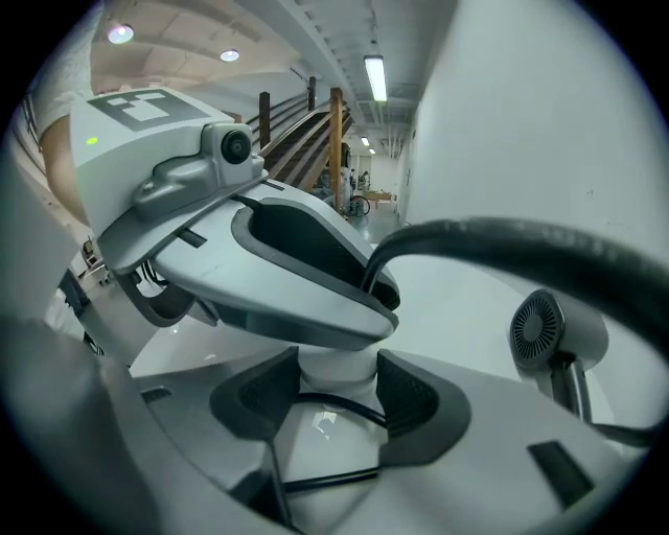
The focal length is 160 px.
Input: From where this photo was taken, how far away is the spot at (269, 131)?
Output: ~7.5 ft
